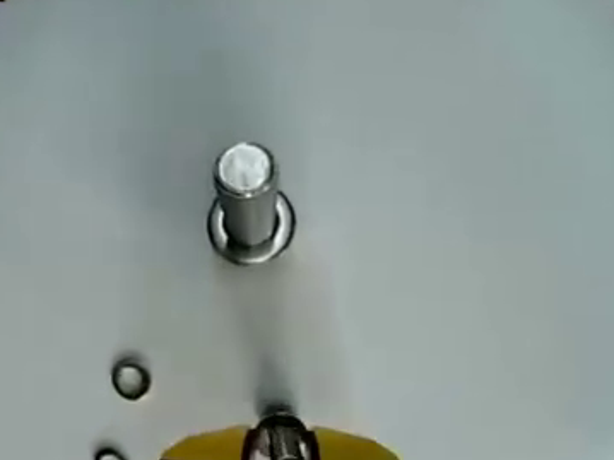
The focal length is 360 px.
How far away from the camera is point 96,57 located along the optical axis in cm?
19.0

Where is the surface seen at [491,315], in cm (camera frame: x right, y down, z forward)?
(9.7, 4.1, 16.9)

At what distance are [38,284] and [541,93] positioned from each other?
35.8cm

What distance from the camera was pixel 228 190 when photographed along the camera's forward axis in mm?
100

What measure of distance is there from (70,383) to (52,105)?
16.6 cm

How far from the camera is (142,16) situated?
0.205 m

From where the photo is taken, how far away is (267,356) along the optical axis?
0.149 metres

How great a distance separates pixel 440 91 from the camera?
0.687 ft

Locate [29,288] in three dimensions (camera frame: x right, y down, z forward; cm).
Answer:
(-13.8, 2.6, 14.3)

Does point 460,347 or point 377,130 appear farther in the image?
point 377,130

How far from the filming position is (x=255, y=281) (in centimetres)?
15.9

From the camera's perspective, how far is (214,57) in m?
0.196

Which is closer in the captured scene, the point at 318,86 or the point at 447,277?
the point at 447,277

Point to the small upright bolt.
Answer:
(288, 454)

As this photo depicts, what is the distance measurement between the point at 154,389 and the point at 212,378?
27 mm

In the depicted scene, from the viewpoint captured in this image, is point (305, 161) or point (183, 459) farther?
point (305, 161)

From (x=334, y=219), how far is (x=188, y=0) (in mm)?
189

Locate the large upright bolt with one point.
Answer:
[250,202]

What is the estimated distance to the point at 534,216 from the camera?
0.191 m
